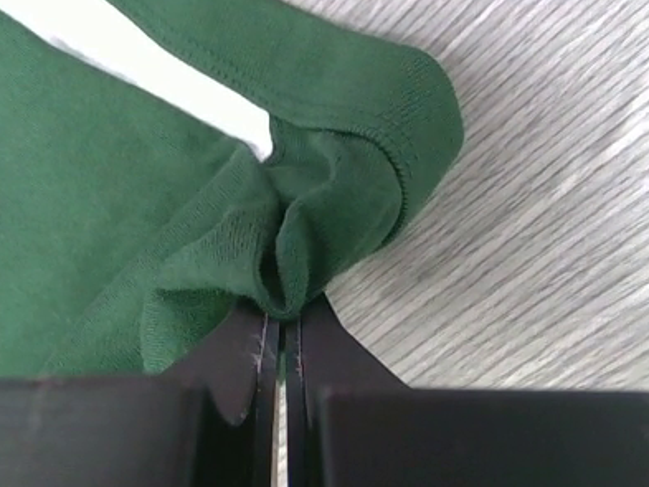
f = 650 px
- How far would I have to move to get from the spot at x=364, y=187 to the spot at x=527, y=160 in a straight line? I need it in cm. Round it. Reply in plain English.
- They're about 4 cm apart.
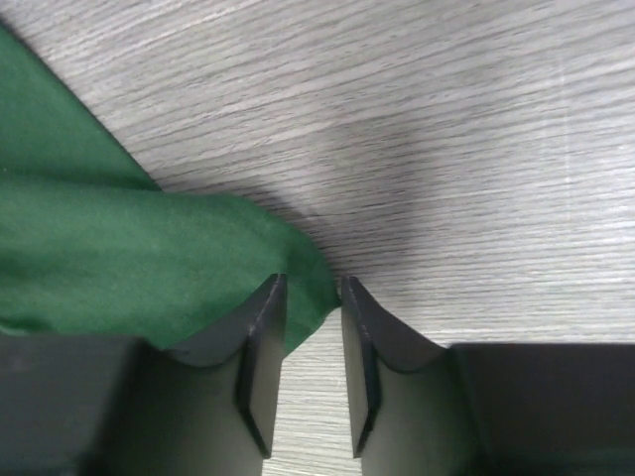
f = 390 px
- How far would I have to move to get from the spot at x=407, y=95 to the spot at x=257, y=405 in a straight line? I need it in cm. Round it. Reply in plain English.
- They're about 10 cm apart.
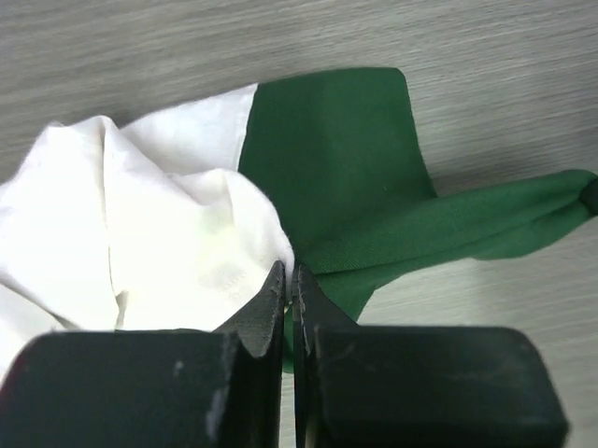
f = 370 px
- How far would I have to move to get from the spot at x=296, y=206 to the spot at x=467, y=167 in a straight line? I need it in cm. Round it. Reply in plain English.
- They're about 13 cm apart.
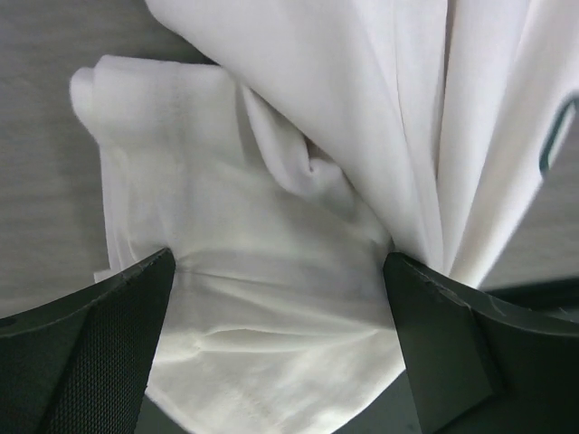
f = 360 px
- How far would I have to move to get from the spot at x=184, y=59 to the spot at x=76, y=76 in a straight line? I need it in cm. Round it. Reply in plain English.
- They're about 4 cm apart.
